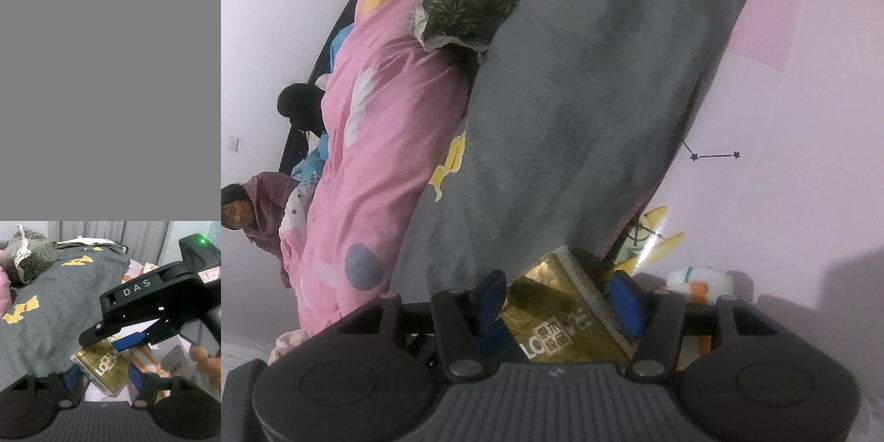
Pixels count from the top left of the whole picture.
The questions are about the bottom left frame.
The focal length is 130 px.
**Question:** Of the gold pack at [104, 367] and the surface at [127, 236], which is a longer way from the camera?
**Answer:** The surface at [127, 236].

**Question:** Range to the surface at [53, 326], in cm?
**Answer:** 16.2 centimeters.

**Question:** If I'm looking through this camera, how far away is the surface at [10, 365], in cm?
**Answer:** 11.1 centimeters.

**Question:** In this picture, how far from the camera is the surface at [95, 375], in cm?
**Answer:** 13.7 centimeters.

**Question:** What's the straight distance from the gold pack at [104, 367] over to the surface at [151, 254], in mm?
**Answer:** 2301 millimeters.

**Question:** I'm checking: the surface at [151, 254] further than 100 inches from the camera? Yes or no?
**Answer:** No.

